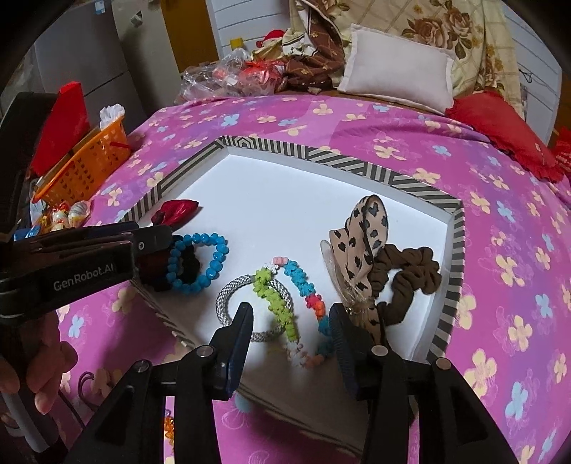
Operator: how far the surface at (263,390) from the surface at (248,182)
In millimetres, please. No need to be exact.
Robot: The straight-line distance between the surface at (263,390) and the surface at (248,182) is 227 millimeters.
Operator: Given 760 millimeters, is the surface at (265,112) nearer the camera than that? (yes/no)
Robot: yes
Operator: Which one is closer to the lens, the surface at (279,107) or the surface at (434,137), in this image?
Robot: For the surface at (279,107) versus the surface at (434,137), closer to the camera is the surface at (434,137).
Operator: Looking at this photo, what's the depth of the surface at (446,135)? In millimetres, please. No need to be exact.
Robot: By my estimate, the surface at (446,135) is 308 millimeters from the camera.
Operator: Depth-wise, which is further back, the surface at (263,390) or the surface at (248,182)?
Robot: Between the surface at (263,390) and the surface at (248,182), the object deeper in the scene is the surface at (248,182).
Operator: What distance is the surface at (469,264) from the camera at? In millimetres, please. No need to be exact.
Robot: The surface at (469,264) lies at roughly 164 millimeters from the camera.
